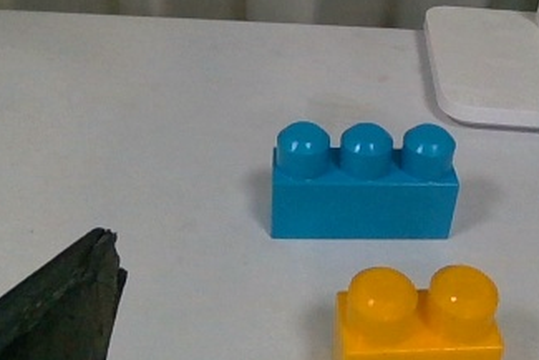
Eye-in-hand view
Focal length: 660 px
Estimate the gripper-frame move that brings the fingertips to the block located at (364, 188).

Right 10 millimeters; down 121 millimeters; forward 191 millimeters.

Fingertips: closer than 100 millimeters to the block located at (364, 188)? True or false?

False.

